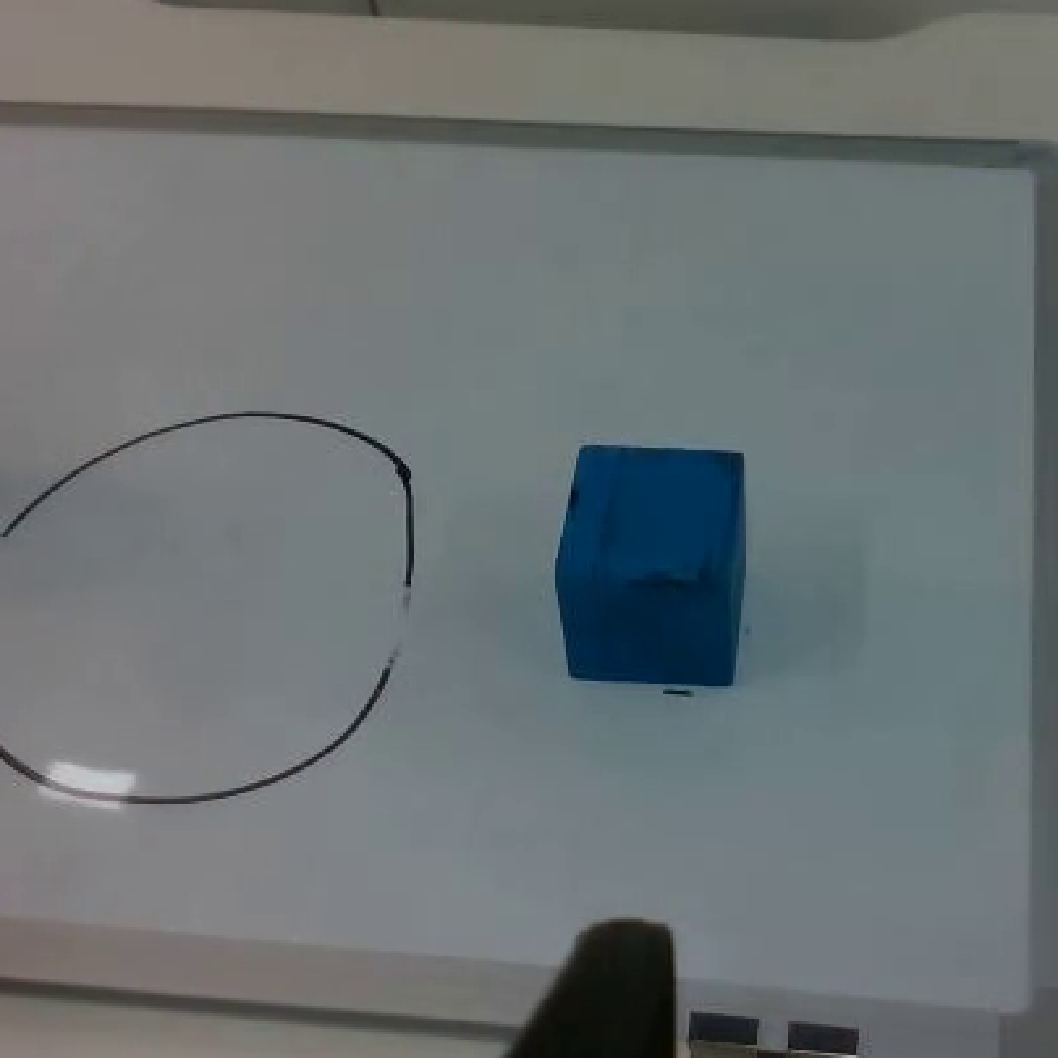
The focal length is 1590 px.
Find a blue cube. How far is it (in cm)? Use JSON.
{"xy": [653, 564], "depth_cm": 44.2}
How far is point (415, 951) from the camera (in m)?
0.426
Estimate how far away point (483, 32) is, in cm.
72.7
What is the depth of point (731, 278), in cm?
60.1
